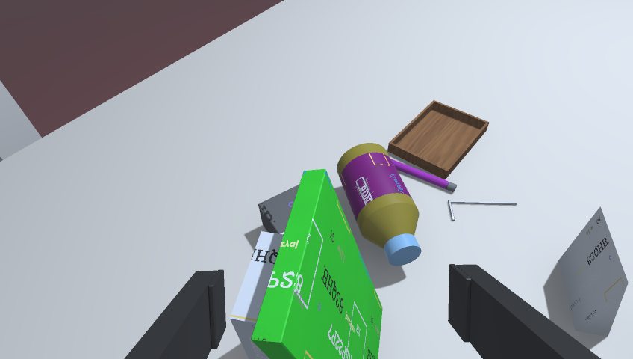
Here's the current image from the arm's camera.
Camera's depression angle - 47 degrees
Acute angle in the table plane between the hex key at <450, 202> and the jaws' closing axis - 6 degrees
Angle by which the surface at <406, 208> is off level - 42 degrees
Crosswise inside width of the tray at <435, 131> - 0.071 meters
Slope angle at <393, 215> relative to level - 34 degrees
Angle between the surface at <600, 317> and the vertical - 0 degrees
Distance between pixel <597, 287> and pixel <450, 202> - 0.149 meters
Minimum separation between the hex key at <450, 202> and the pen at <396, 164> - 0.012 meters
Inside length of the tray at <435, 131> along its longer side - 0.103 meters
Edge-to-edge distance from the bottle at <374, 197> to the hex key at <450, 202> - 0.049 meters
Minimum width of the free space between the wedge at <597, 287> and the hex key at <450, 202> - 0.069 meters
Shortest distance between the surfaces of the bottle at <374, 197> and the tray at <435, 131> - 0.039 meters
